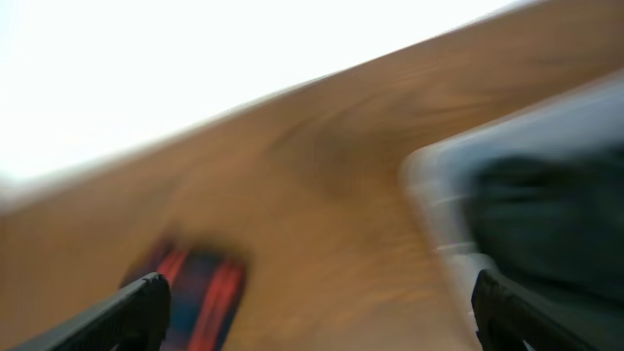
What's the lateral misalignment of the plaid garment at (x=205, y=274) relative to the jaws? Answer in a sentence. Answer: It comes to 14.1 cm to the left.
Going 50 cm along the direction the fingers point: short of the plaid garment still? (Y/N) Answer: N
